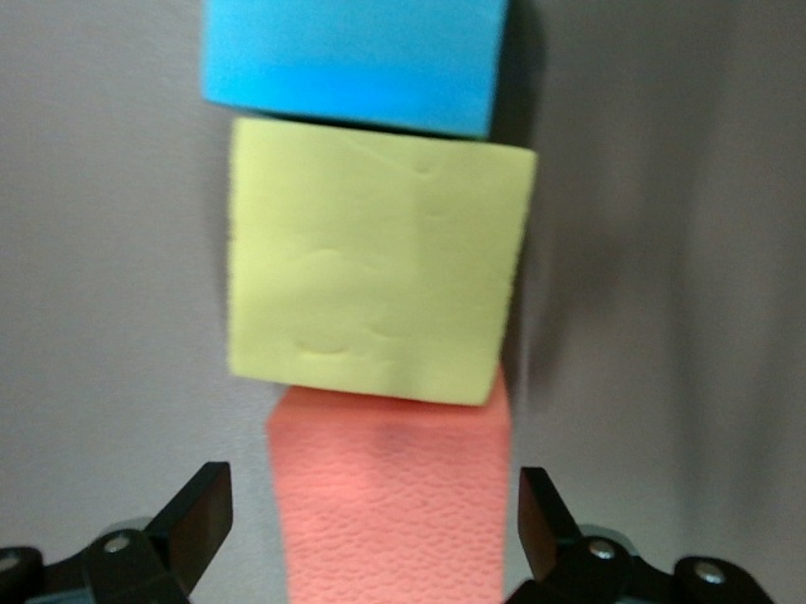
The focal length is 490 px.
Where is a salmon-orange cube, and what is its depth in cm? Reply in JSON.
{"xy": [389, 491], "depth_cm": 11.6}
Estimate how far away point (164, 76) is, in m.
0.148
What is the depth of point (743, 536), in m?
0.201
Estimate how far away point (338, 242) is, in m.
0.105
